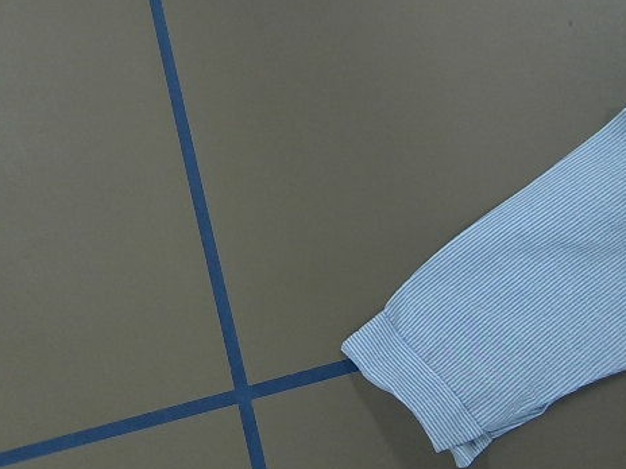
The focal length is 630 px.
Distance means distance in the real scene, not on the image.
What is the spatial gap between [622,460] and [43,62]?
0.535 meters

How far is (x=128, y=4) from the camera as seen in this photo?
20.83 inches

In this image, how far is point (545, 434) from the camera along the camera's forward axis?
17.11 inches

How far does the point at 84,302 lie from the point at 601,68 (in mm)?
437

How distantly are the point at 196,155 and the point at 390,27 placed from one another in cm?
18.9

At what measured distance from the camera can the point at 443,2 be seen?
0.507 metres

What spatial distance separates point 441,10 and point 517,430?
327mm

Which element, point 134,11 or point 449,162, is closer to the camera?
point 449,162

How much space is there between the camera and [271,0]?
1.705 feet

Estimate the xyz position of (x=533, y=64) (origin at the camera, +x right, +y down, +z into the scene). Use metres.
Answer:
(0.173, -0.134, 0.490)

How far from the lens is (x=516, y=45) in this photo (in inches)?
19.47

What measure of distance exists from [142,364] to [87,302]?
0.213ft

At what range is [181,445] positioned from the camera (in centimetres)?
45.0

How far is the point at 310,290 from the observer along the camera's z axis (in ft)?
1.530

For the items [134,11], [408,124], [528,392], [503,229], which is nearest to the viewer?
[528,392]

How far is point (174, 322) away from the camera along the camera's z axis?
46.9cm

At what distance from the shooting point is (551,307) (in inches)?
17.72

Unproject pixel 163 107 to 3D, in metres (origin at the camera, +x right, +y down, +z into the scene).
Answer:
(-0.121, -0.104, 0.506)

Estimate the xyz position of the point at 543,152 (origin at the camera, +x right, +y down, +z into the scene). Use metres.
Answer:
(0.174, -0.062, 0.475)

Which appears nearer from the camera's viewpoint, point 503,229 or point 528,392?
point 528,392

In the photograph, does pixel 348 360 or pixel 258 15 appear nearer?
pixel 348 360

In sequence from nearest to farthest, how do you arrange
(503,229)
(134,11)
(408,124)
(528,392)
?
(528,392)
(503,229)
(408,124)
(134,11)

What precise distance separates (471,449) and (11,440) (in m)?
0.328
